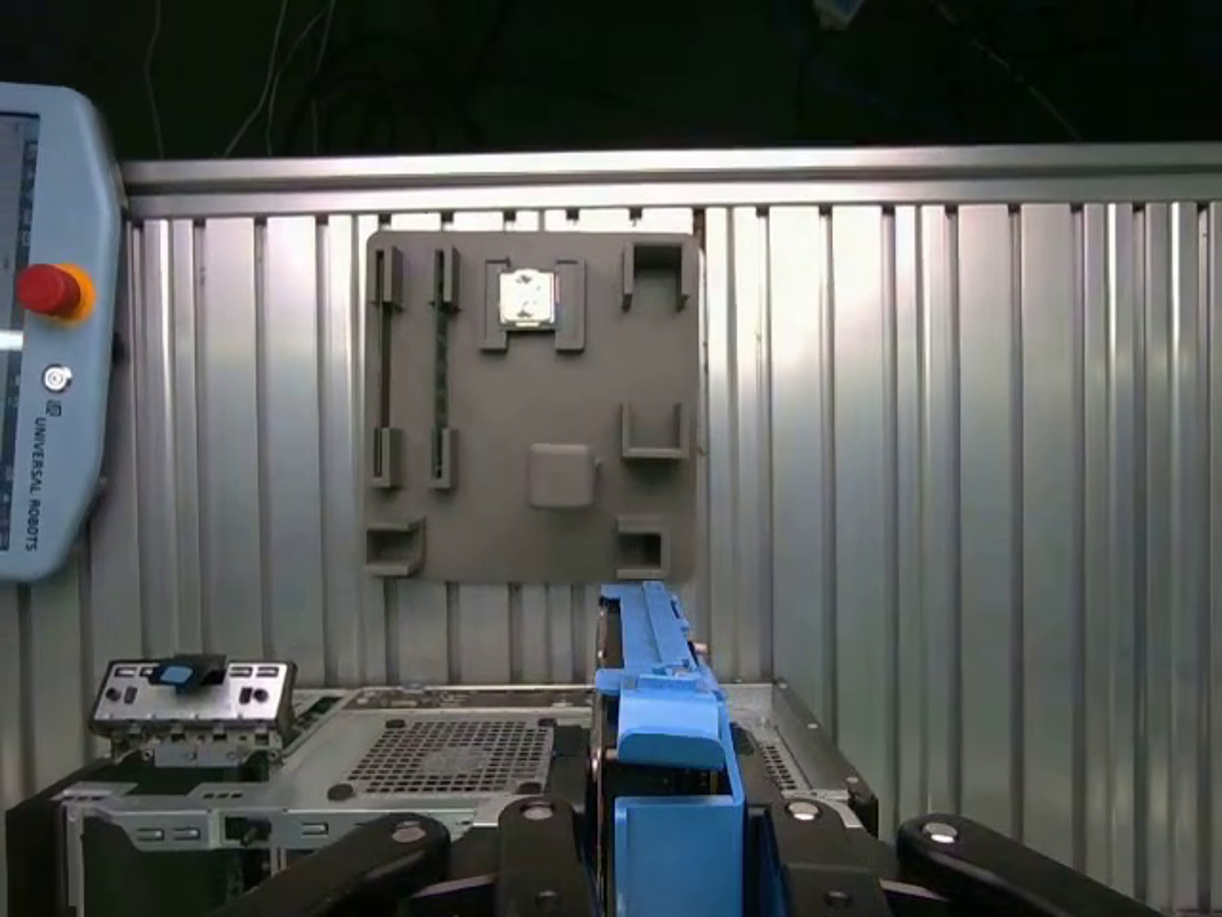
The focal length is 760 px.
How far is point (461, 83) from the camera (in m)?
1.308
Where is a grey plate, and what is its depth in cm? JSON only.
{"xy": [535, 402], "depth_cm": 46.9}
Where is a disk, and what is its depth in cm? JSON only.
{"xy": [659, 734], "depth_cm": 12.5}
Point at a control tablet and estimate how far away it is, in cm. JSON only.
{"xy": [39, 327], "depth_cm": 44.2}
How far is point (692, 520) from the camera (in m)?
0.474
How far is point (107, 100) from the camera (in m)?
1.339
